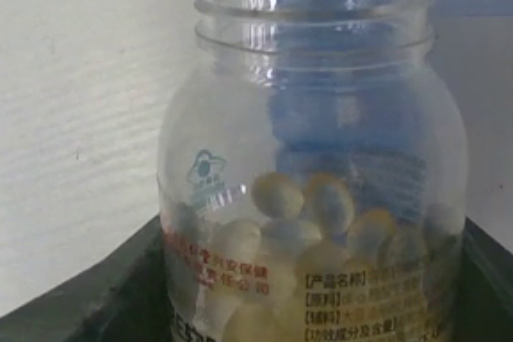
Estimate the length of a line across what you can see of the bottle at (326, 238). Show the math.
True size ≈ 4.6 cm
Opposite edges: (164, 238), (460, 238)
Apparent size = 460 - 164 = 296 px
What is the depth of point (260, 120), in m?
0.095
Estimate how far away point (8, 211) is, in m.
0.210
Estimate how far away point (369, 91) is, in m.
0.095
